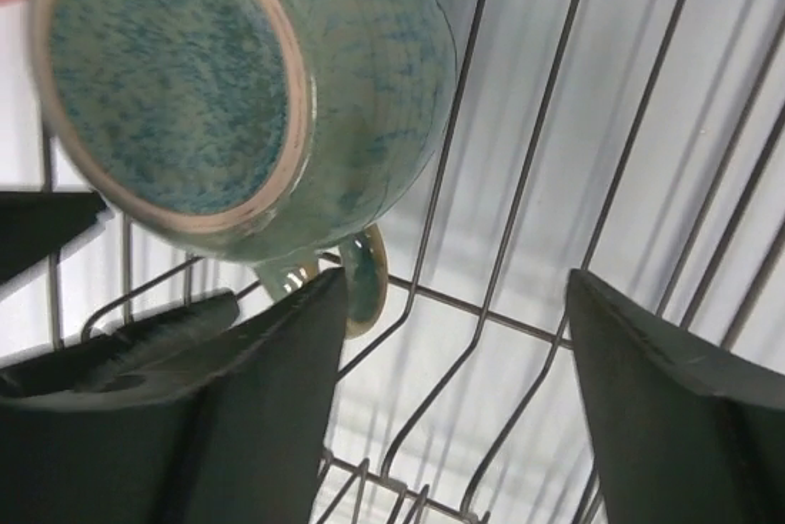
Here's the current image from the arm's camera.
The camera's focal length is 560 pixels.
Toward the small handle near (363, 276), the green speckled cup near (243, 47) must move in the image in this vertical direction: down.
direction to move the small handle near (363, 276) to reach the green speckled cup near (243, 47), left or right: left
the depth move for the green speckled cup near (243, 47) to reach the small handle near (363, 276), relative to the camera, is farther
